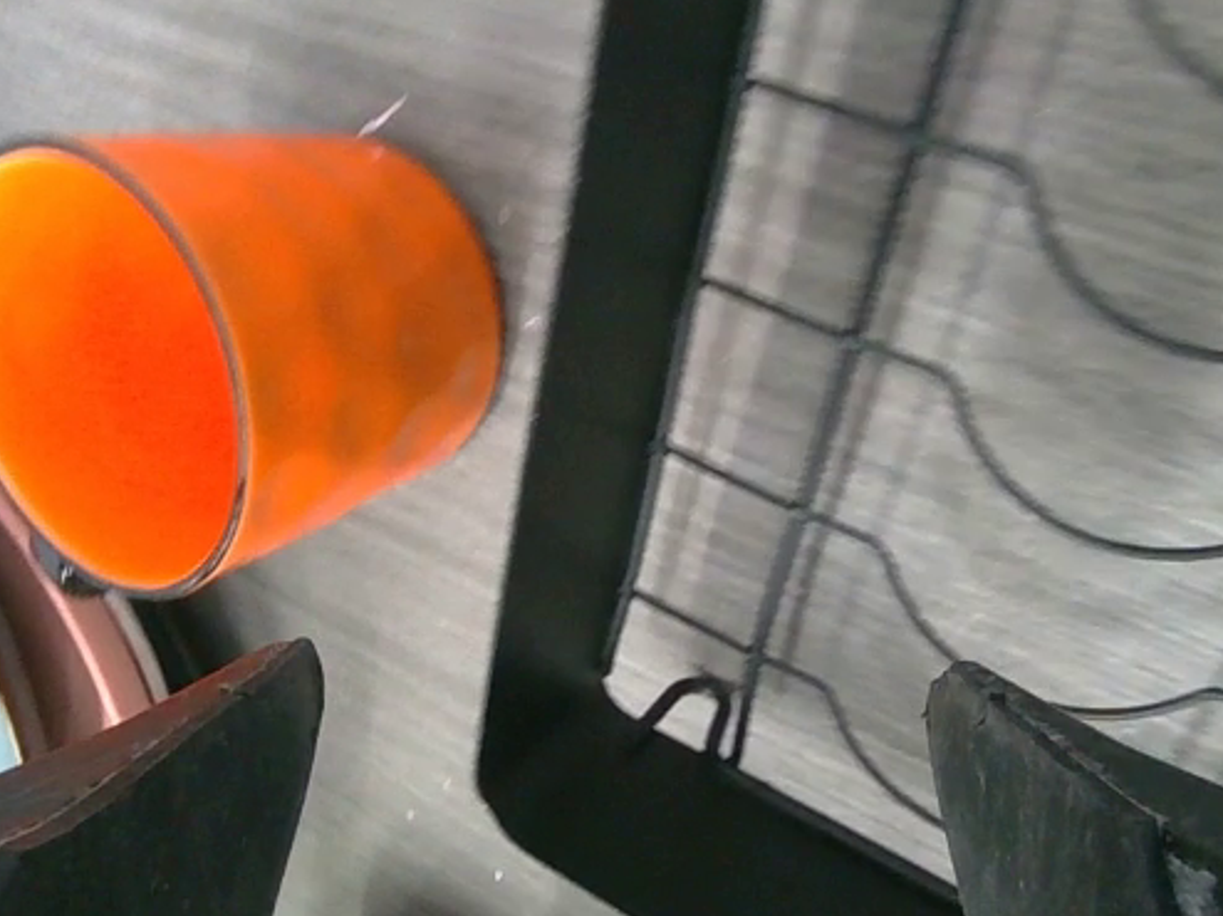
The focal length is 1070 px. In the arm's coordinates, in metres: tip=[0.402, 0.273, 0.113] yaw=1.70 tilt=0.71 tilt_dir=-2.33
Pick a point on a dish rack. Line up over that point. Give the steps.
Dish rack: pixel (1117, 266)
Going straight down, the gripper lands at: (839, 486)
Offset right in the picture ≈ 0.049 m
Offset up in the picture ≈ 0.049 m
Picture right, in the arm's axes = (cos(yaw), sin(yaw)) = (cos(1.70), sin(1.70)) = (-0.129, 0.992)
Picture up, in the arm's axes = (-sin(yaw), cos(yaw)) = (-0.992, -0.129)
Move = offset right · picture right + offset up · picture up = 0.049 · (-0.129, 0.992) + 0.049 · (-0.992, -0.129) = (-0.055, 0.042) m
New position = tip + move = (0.402, 0.273) + (-0.055, 0.042) = (0.347, 0.315) m
Length of the move = √((-0.055)² + 0.042²) = 0.069 m
Lined up already (within 0.02 m)? 0.069 ≥ 0.02, so no
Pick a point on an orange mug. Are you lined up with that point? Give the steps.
Orange mug: pixel (221, 315)
Going straight down, the gripper lands at: (839, 486)
Offset right in the picture ≈ -0.082 m
Offset up in the picture ≈ 0.042 m
Picture right, in the arm's axes = (cos(yaw), sin(yaw)) = (cos(1.70), sin(1.70)) = (-0.129, 0.992)
Picture up, in the arm's axes = (-sin(yaw), cos(yaw)) = (-0.992, -0.129)
Move = offset right · picture right + offset up · picture up = -0.082 · (-0.129, 0.992) + 0.042 · (-0.992, -0.129) = (-0.031, -0.087) m
New position = tip + move = (0.402, 0.273) + (-0.031, -0.087) = (0.371, 0.186) m
Length of the move = √((-0.031)² + (-0.087)²) = 0.092 m
Lined up (within 0.02 m)? 0.092 ≥ 0.02, so no
